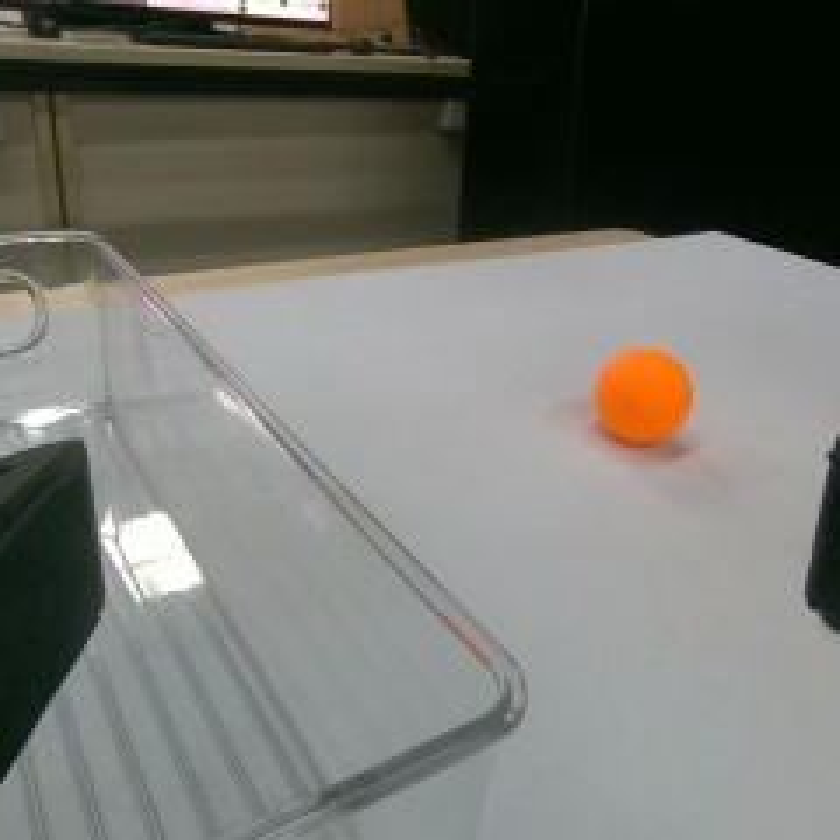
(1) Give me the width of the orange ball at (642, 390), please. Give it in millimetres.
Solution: My estimate is 37 millimetres.
